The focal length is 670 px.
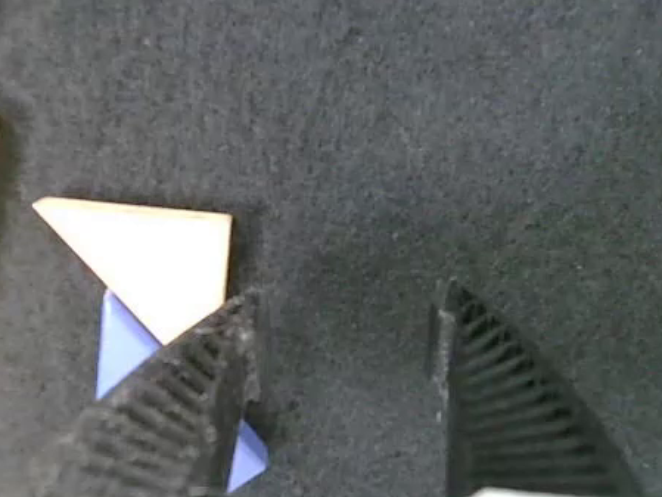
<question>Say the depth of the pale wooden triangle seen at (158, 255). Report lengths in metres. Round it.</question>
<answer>around 0.13 m</answer>
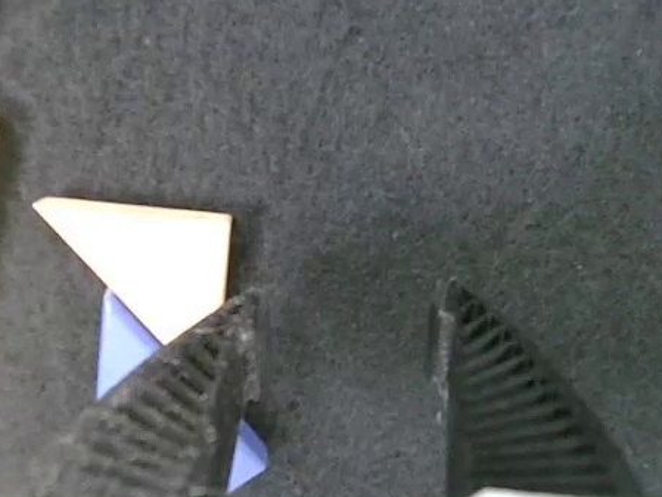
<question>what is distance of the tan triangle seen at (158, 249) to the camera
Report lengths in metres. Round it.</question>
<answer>around 0.13 m</answer>
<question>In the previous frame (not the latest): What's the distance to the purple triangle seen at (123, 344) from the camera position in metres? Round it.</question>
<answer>around 0.13 m</answer>
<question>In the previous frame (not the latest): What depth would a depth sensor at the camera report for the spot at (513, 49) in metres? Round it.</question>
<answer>around 0.12 m</answer>
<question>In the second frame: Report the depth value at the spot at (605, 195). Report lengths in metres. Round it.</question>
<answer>around 0.13 m</answer>
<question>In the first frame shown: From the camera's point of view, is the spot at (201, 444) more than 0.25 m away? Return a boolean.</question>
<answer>false</answer>
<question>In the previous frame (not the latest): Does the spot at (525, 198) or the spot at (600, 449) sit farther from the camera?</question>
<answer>the spot at (525, 198)</answer>
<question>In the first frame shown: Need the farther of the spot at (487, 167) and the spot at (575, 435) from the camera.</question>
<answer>the spot at (487, 167)</answer>
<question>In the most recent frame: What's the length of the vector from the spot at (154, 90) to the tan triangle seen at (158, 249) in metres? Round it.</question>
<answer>around 0.03 m</answer>
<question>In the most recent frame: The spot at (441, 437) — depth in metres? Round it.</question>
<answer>around 0.15 m</answer>
